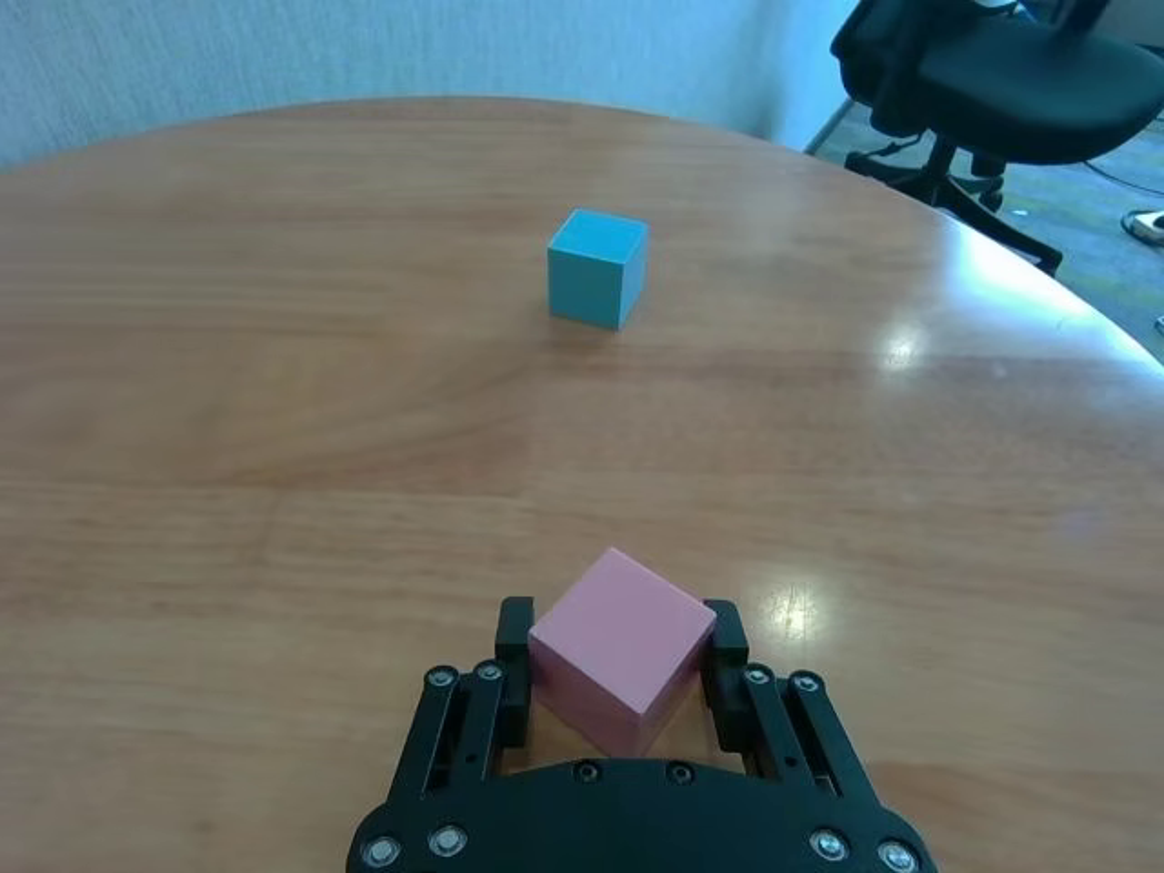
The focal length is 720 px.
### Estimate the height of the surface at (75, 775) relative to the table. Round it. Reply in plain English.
Its height is 0 cm.

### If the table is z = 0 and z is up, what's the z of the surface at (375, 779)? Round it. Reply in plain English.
Its height is 0 cm.

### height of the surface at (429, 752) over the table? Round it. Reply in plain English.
Its height is 4 cm.

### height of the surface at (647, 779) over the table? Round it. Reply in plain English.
It's 6 cm up.

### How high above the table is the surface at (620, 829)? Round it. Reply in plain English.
Its height is 7 cm.

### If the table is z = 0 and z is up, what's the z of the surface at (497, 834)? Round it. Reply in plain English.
It's 7 cm up.

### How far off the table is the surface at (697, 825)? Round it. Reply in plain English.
It's 7 cm up.

